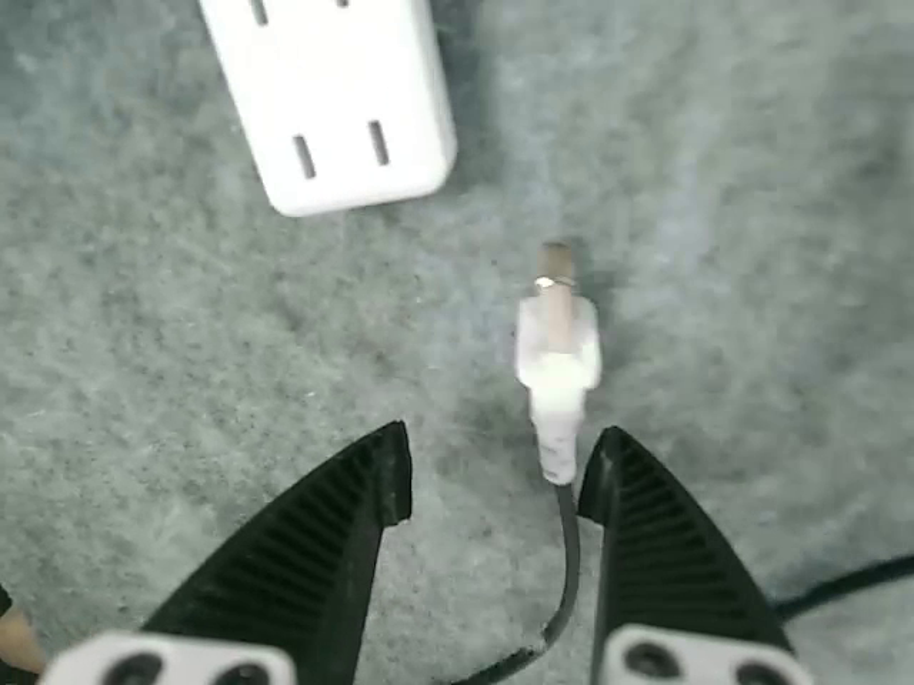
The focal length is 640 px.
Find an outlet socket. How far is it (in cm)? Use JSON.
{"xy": [337, 100], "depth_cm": 9.3}
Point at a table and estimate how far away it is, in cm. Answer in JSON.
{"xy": [744, 171], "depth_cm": 11.3}
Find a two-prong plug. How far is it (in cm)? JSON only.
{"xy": [559, 351], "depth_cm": 11.4}
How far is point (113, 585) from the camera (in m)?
0.179
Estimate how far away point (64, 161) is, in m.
0.121
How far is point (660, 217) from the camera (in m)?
0.118
